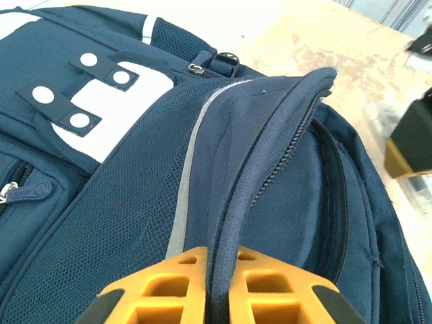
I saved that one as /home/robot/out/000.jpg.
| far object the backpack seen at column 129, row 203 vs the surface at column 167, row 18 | the surface at column 167, row 18 |
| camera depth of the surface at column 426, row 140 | 20.0 cm |
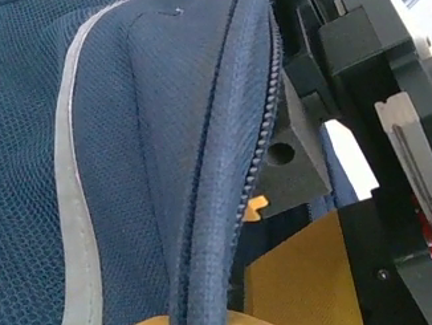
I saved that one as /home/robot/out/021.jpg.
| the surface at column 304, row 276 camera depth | 16.4 cm |
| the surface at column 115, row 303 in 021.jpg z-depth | 13.6 cm |
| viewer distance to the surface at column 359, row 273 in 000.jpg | 17.8 cm |
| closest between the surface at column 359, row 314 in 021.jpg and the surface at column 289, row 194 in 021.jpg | the surface at column 289, row 194 in 021.jpg |
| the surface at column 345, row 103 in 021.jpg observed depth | 11.8 cm |
